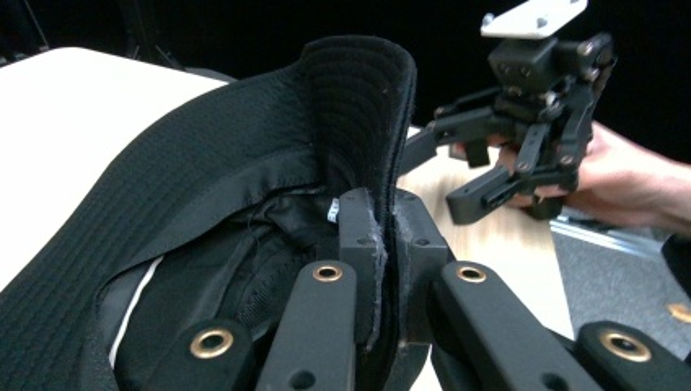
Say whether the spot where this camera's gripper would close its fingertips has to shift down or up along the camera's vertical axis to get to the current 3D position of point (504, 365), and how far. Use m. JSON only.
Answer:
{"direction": "down", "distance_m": 0.016}

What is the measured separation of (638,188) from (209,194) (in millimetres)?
299

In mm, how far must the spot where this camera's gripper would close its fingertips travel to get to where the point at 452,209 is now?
105

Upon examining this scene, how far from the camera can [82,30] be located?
118.7 centimetres

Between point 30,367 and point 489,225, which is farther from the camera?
point 489,225

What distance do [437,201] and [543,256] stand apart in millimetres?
93

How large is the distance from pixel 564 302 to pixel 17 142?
45.2 centimetres

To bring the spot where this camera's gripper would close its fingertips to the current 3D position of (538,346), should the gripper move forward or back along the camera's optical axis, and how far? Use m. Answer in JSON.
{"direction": "back", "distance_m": 0.061}

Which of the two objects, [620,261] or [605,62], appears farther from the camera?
[620,261]

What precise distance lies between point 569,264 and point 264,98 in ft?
4.14

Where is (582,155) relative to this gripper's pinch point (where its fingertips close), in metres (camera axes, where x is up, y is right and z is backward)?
(0.031, 0.126, -0.088)

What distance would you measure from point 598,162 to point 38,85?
0.52 meters

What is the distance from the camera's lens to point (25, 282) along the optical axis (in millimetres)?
190

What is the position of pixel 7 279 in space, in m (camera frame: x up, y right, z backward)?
(-0.050, -0.201, -0.208)

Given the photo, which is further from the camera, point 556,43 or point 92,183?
point 92,183

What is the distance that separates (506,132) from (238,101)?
0.19 metres

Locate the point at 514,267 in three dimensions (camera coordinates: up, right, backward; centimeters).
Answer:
(-5.4, 12.6, -26.4)

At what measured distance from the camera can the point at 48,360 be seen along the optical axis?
0.18m

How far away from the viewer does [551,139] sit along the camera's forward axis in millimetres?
225

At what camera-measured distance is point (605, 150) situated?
0.805 feet

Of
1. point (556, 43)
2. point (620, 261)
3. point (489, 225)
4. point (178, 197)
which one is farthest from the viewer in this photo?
point (620, 261)

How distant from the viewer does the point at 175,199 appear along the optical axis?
23.7cm

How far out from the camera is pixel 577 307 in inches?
41.67

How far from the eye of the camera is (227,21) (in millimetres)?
1025

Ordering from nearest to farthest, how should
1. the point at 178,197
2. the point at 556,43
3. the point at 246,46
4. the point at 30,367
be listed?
the point at 30,367, the point at 556,43, the point at 178,197, the point at 246,46

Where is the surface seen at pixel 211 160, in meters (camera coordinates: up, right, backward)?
(0.025, -0.095, -0.250)

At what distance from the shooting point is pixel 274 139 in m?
0.26
